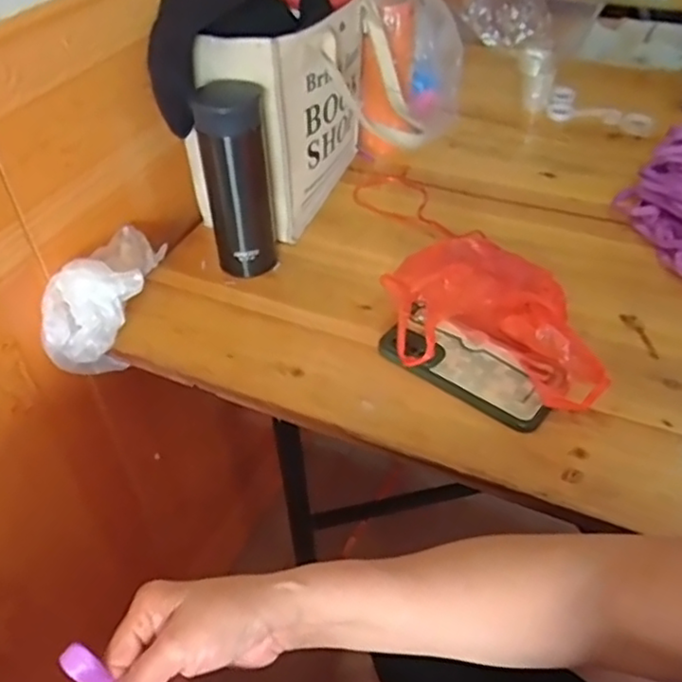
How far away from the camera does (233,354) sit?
645 millimetres

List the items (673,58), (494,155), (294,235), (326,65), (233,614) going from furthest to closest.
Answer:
1. (673,58)
2. (494,155)
3. (294,235)
4. (326,65)
5. (233,614)

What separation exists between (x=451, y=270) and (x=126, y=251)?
33.4 centimetres

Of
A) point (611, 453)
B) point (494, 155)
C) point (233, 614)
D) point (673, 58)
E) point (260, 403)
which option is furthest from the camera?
point (673, 58)

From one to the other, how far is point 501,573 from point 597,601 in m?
0.056

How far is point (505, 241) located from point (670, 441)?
11.67 inches

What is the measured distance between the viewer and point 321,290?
0.716 meters

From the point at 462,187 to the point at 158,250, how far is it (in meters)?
0.385

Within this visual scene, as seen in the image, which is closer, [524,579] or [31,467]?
[524,579]

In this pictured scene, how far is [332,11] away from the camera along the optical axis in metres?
0.714

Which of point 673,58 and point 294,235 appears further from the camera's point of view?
point 673,58

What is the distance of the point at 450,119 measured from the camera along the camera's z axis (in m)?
0.926

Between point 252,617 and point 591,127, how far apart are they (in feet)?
2.696

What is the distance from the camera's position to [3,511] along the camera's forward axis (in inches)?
26.44

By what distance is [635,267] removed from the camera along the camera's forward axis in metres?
0.716

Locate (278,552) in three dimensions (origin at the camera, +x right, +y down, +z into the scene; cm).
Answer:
(-12.3, 41.2, 129.9)

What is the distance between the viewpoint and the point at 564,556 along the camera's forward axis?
1.353 feet

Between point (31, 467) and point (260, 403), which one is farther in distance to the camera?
point (31, 467)

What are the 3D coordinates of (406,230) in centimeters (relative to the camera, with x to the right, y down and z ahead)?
(7.8, -13.0, 78.7)

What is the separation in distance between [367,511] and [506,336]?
0.661m

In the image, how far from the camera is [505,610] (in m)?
0.415

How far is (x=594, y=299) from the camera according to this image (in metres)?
0.678

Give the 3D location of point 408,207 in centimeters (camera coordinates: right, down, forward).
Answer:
(8.3, -16.4, 82.2)
